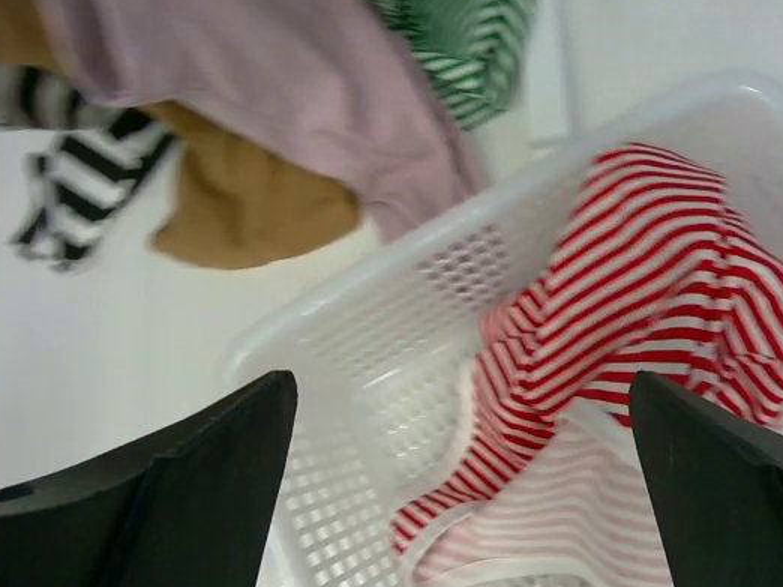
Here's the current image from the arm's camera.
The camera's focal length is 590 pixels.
Give the along-axis distance from the fingertip plane to the brown cloth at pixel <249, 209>. Roughly is fine. 253 mm
How far past the fingertips, in the pointing direction, is the white basket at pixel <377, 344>? Roughly is fine. 144 mm
teleop check: sideways distance from claw to the brown cloth? Roughly is fine. Left by 158 mm
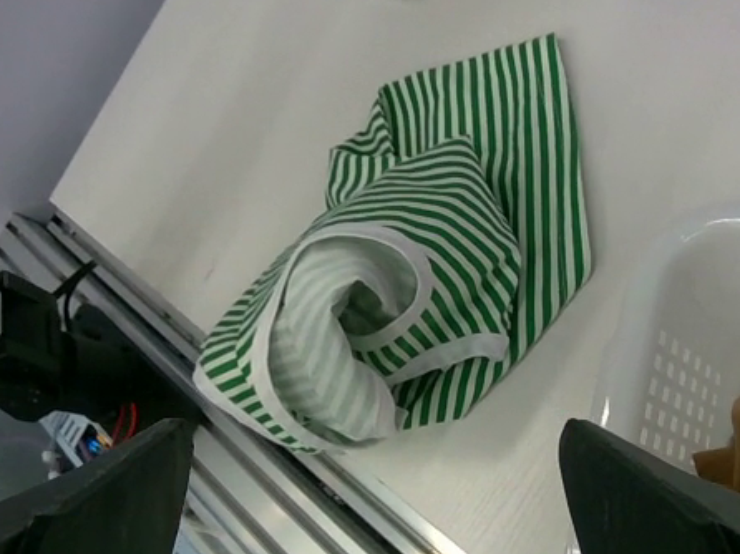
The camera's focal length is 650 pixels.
Give the along-axis distance from the fingertip plane to the brown cloth at pixel <734, 466>. Roughly is fine. 55 mm
How far past the fingertips, in the pointing direction, is the basket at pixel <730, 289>? Roughly is fine. 111 mm
teleop check: sideways distance from claw to the striped cloth at pixel <399, 181>? Roughly is fine. Right by 12 mm
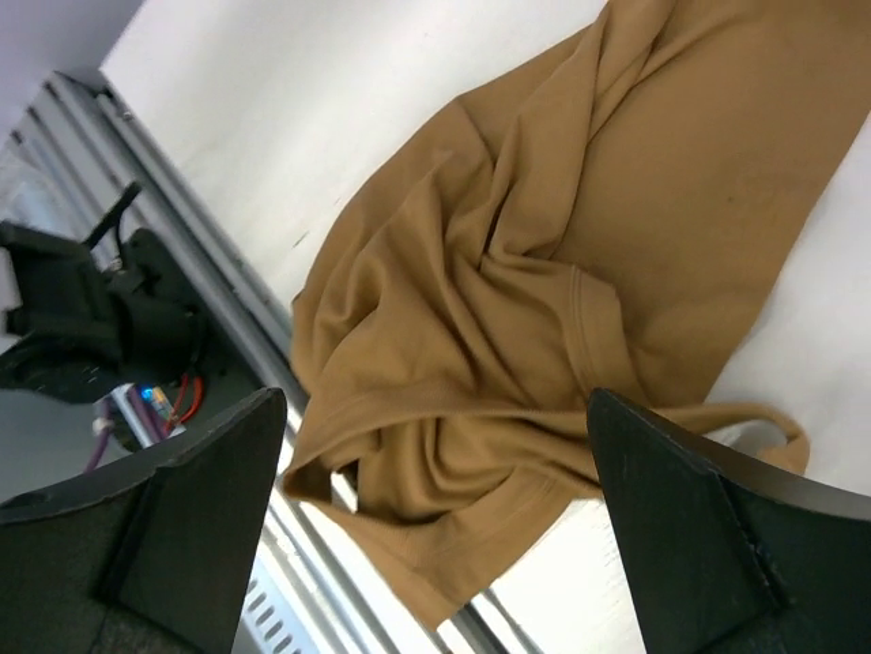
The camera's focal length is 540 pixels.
Give the along-axis distance from the fingertip plane to the brown cloth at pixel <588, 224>. Roughly is fine. 156 mm
teleop check: sideways distance from claw to the brown cloth? Roughly is fine. Right by 85 mm
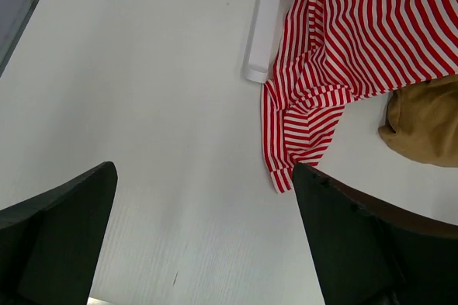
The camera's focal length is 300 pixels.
Give the along-axis distance from the fingertip plane to the brown cloth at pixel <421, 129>. Roughly is fine. 196 mm
teleop check: sideways distance from claw to the brown cloth? Roughly is fine. Right by 296 mm
